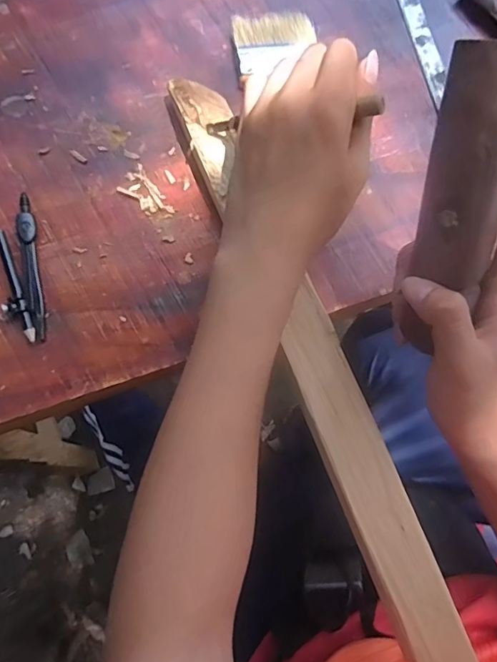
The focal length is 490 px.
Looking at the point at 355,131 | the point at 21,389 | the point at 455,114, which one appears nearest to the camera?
the point at 455,114

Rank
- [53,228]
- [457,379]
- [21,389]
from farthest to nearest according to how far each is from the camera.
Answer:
[53,228]
[21,389]
[457,379]

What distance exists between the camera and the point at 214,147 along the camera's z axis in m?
0.360

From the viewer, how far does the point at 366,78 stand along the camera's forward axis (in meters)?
0.300

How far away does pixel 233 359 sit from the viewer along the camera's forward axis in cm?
28.6

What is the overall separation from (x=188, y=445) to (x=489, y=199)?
20.3 cm

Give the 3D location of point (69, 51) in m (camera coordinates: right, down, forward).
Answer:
(-0.144, -0.225, 0.415)

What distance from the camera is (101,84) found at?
0.406 metres

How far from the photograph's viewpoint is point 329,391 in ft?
1.019

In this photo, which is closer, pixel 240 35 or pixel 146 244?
pixel 146 244

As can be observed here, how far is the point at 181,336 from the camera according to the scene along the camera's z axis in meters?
0.343

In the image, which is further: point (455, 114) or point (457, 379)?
point (457, 379)

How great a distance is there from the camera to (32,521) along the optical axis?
3.727 ft

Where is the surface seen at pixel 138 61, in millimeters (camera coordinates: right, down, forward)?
(-89, -219, 415)

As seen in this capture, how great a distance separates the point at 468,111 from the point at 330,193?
85 millimetres

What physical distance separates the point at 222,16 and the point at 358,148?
0.227m

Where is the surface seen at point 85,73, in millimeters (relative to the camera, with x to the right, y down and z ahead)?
(-129, -205, 408)

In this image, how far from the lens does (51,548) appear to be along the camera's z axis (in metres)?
1.119

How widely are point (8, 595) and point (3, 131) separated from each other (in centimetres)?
106.0

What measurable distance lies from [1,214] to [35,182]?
3.4cm

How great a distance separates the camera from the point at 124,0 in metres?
0.439

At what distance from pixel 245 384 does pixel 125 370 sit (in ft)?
0.305
